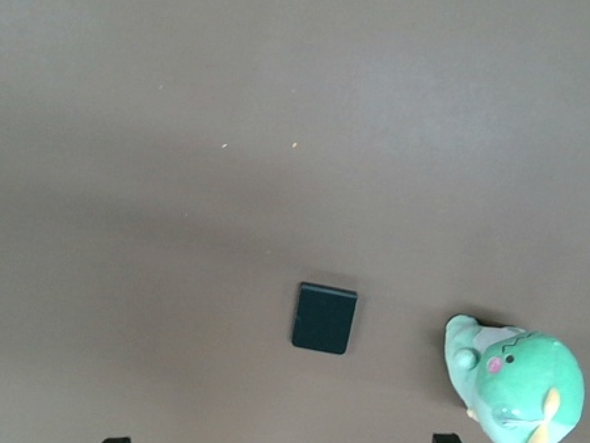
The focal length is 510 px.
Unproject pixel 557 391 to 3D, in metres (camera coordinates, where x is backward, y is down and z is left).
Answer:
(-0.447, 0.157, -0.244)

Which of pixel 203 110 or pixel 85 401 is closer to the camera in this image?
pixel 203 110

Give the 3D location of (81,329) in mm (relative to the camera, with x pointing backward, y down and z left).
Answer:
(-675, 145, 283)

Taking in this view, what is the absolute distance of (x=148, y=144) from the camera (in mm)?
625

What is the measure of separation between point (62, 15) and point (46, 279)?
323mm

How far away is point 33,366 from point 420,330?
52.4 cm

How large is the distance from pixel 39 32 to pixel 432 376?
24.99 inches

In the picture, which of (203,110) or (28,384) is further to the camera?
(28,384)

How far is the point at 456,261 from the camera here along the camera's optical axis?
2.014 ft

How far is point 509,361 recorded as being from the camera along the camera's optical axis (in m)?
0.475

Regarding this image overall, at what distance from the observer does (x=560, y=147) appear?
0.580 metres

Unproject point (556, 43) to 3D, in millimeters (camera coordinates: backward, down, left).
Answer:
(-562, -196, -290)

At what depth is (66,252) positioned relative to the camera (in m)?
0.658

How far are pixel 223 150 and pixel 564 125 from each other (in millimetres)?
397

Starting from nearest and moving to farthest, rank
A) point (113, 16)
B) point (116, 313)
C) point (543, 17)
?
point (543, 17)
point (113, 16)
point (116, 313)

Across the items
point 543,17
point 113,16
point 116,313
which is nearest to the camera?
point 543,17

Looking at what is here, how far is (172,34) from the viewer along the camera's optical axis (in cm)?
60.1

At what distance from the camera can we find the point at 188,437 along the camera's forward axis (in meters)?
0.690

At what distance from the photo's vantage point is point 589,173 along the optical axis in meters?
0.581

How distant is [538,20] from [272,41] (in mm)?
295

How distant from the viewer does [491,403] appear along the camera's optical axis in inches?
18.79

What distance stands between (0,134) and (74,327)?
0.257 meters

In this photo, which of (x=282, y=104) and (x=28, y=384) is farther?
(x=28, y=384)
